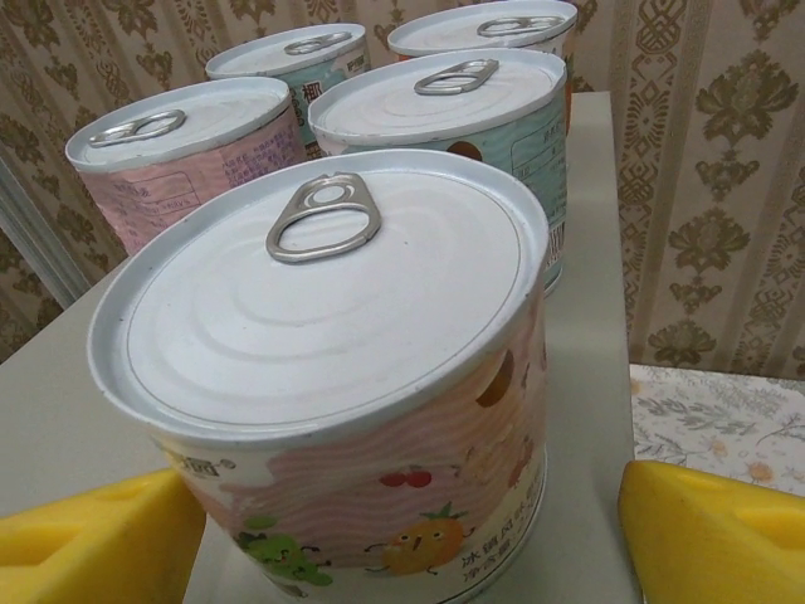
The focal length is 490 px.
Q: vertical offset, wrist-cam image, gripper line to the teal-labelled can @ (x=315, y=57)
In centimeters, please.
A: Up 7.8 cm.
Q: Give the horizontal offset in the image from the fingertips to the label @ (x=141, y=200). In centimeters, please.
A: Left 8.0 cm.
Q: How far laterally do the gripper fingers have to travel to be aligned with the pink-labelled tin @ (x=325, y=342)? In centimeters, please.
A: Left 1.2 cm.
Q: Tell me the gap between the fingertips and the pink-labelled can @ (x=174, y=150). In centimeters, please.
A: 11.1 cm.
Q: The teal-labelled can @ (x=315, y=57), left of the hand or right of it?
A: Left.
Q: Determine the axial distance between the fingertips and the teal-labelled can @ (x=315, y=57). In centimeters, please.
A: 15.2 cm.
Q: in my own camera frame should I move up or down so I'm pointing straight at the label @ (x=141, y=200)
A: Up.
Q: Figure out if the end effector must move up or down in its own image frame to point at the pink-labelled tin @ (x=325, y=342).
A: Up.
